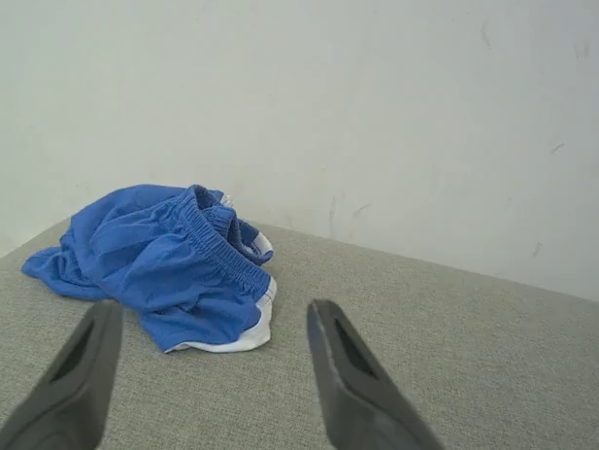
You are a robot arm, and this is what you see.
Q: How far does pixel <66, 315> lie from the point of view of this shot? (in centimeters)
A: That's 33.9 cm.
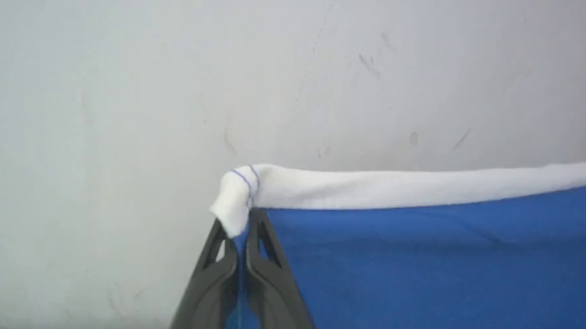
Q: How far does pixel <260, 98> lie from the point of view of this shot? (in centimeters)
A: That's 29.1 cm.
